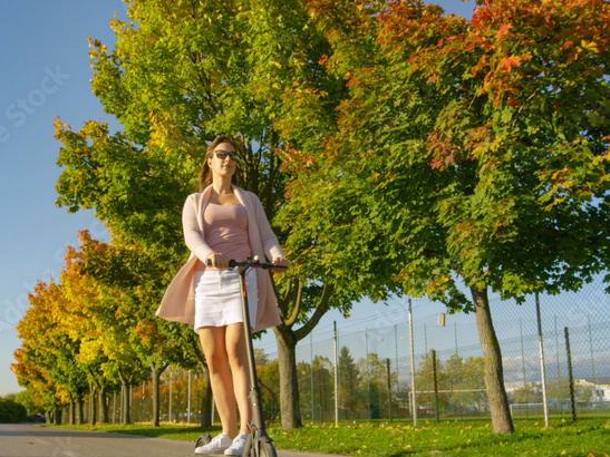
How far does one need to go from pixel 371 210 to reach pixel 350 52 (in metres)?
3.33

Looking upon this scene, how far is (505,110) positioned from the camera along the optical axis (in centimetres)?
905

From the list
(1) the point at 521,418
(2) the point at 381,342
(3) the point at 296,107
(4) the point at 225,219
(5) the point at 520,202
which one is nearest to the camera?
(4) the point at 225,219

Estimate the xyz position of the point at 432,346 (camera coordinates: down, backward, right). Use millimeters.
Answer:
(3407, -17704, 3670)

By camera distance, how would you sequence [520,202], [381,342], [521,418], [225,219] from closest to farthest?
[225,219], [520,202], [521,418], [381,342]

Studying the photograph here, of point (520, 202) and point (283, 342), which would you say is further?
point (283, 342)

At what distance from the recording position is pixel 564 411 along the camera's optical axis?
13401 millimetres

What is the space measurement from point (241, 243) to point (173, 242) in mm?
12089

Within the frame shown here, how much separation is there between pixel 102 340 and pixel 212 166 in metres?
26.4

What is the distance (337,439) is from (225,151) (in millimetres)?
7070

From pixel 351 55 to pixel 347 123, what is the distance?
5.78ft

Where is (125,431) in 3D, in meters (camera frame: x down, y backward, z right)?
(8.33, -24.73, -7.35)

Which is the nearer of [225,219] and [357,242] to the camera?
[225,219]

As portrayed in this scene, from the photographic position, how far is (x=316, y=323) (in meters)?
16.4

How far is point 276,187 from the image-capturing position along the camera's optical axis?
16.8 m

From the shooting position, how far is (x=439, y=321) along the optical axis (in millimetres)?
16748

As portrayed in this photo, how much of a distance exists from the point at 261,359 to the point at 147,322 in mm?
10027

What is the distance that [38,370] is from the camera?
2252 inches

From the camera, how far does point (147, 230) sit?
16065 millimetres

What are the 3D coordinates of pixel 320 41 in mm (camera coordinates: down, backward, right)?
(-4174, -14062, 345)

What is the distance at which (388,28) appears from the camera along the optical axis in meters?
10.7

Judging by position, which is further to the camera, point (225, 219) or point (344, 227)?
point (344, 227)

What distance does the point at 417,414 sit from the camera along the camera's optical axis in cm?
1815
